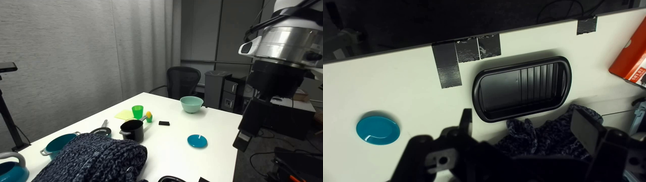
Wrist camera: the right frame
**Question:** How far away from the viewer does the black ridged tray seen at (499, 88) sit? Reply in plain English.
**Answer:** 48 cm from the camera.

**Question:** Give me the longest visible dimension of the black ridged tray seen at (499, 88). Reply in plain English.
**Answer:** My estimate is 26 cm.

